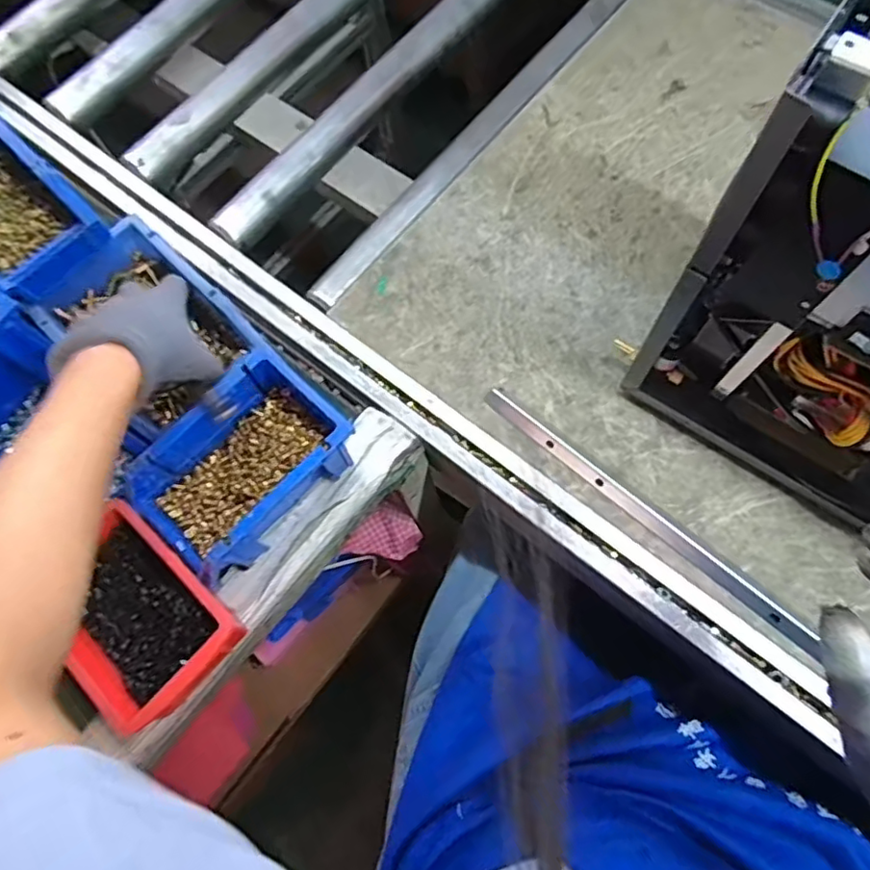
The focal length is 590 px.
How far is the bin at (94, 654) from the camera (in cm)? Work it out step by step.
Edge pixels: (110, 501), (243, 638)
Actual size ≈ 14.4 cm
Apparent size = √((243 − 110)² + (638 − 501)²) = 191 px
Distance from the camera = focal length × actual size / apparent size = 590 × 14.4 / 191 = 44.5 cm
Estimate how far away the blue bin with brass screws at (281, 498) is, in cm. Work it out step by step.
Edge pixels: (164, 541), (316, 388)
Actual size ≈ 16.9 cm
Apparent size = √((316 − 164)² + (541 − 388)²) = 216 px
Distance from the camera = focal length × actual size / apparent size = 590 × 16.9 / 216 = 46.2 cm
